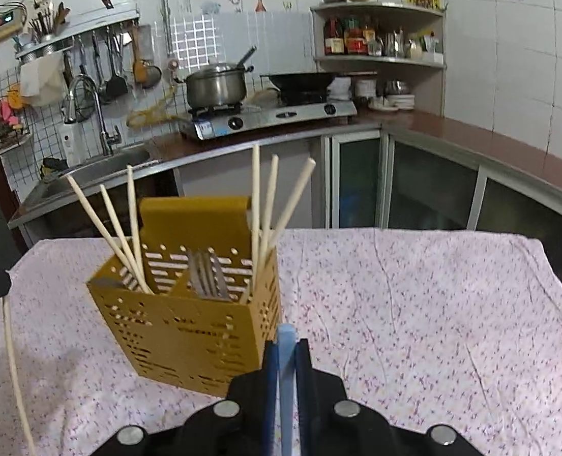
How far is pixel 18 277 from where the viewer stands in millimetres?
460

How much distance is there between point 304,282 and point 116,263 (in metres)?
0.239

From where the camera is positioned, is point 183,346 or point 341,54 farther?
point 341,54

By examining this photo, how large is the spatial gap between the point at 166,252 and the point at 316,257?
23.2 cm

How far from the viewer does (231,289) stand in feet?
0.957

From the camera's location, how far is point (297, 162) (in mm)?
1301

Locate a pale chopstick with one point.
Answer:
(17, 391)

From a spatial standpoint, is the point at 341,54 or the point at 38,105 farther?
the point at 341,54

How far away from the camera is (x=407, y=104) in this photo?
1.678 metres

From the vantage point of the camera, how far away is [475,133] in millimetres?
1245

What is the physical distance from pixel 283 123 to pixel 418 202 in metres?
0.700

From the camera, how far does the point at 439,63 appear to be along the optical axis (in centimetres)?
142.5

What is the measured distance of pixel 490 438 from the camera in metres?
0.188

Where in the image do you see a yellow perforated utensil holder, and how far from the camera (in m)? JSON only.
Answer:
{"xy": [182, 335], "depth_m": 0.226}

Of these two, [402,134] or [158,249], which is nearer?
[158,249]

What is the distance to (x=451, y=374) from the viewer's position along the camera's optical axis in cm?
25.9

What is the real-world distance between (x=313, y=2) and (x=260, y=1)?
33.9 centimetres

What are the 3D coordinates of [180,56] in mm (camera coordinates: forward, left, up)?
(1324, 489, 862)

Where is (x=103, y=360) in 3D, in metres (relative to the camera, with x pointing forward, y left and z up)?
(0.302, 0.212, -0.150)
